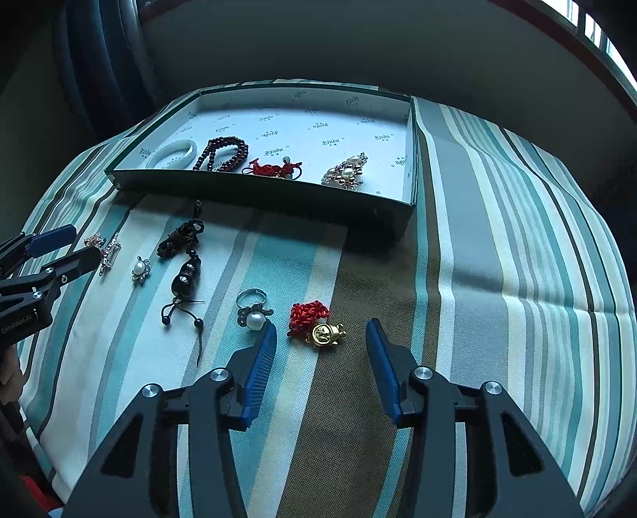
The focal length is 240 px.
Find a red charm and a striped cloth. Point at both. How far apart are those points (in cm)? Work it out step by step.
Red charm: pixel (303, 315), depth ~ 13.0 cm
Striped cloth: pixel (505, 281), depth ~ 14.6 cm
Gap in the image plane ~ 15.0 cm
Depth gap = 14.6 - 13.0 = 1.6 cm
Straight-line distance = sqrt(gap in the image plane**2 + depth gap**2) = sqrt(15.0**2 + 1.6**2) = 15.1 cm
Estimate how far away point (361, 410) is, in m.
0.111
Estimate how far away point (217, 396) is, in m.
0.066
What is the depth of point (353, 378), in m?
0.120
